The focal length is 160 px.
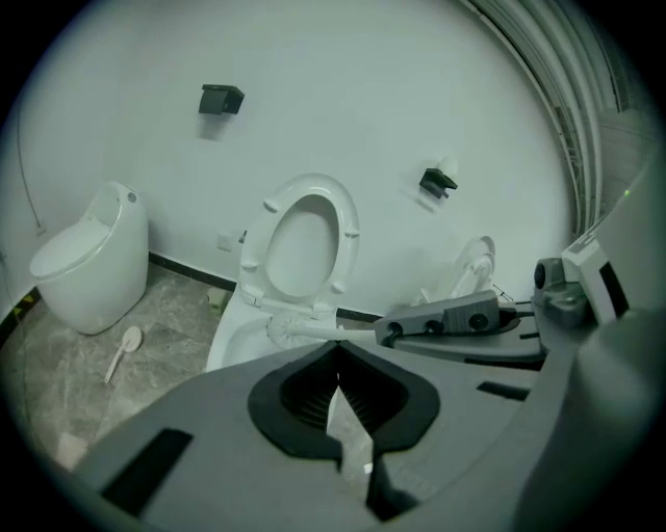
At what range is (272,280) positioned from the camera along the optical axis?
46.0 cm

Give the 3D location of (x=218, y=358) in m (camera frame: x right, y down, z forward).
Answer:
(-0.288, 0.233, 0.298)

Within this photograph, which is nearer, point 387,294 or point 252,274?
point 252,274

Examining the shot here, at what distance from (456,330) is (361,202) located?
769mm

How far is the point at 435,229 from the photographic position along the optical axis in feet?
2.850

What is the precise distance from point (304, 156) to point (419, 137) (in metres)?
0.588

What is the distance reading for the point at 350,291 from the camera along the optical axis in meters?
1.043

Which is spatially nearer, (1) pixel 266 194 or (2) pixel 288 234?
(2) pixel 288 234

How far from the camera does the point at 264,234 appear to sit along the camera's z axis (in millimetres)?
423

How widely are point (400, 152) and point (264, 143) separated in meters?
0.644

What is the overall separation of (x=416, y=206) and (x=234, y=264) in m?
1.111

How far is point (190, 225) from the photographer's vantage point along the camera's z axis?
2.305 ft

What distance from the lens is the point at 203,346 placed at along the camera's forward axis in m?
0.583

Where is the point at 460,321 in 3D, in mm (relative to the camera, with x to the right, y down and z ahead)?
(83, 38, 85)

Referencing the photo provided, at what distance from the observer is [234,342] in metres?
0.377

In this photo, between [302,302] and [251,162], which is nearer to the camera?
[302,302]

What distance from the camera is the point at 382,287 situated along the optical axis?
1052 millimetres
